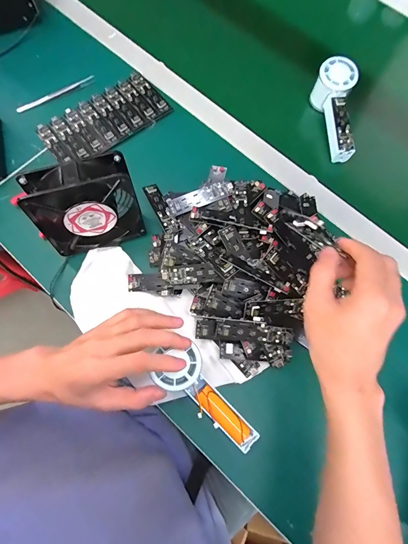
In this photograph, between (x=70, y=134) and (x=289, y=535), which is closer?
(x=289, y=535)

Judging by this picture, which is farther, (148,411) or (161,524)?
(148,411)

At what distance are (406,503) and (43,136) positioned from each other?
695 mm

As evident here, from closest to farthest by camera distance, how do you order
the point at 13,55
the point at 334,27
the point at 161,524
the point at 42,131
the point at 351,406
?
the point at 351,406 < the point at 161,524 < the point at 42,131 < the point at 13,55 < the point at 334,27

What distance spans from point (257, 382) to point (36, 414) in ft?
0.965

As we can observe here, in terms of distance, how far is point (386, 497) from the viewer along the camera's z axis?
25.1 cm

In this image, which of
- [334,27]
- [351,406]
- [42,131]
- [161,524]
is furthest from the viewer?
[334,27]

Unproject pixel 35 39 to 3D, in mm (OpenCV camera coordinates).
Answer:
(-292, -404, 549)

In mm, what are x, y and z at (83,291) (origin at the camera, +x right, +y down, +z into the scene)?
(-159, 26, 418)

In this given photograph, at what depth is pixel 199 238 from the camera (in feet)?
1.400

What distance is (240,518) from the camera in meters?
0.537

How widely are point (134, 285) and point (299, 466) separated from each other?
0.954ft

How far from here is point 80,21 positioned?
599 mm

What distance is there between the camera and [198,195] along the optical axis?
44.1 centimetres

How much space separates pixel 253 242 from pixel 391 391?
31.3 cm

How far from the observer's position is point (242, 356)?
1.281ft

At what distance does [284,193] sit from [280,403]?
286 mm

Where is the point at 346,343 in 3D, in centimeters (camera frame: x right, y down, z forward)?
(12.2, 6.1, 27.1)

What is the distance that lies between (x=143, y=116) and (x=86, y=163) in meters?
0.204

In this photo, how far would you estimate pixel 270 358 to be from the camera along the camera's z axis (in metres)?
0.392

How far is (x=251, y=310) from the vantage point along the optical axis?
37.4 centimetres

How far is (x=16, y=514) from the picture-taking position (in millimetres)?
247
